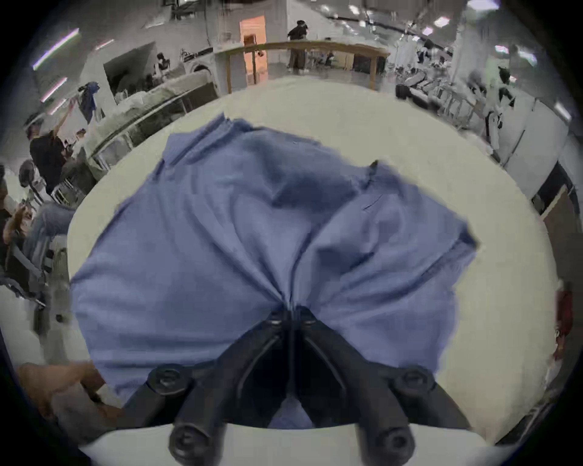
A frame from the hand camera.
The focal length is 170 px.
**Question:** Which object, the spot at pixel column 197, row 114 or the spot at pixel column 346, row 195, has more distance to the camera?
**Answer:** The spot at pixel column 197, row 114.

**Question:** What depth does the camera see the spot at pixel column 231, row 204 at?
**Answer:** 7.9 inches.

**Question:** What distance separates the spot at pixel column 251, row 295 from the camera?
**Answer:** 6.3 inches.

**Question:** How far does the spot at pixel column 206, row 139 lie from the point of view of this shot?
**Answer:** 10.6 inches.

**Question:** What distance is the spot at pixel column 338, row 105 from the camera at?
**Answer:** 13.6 inches.

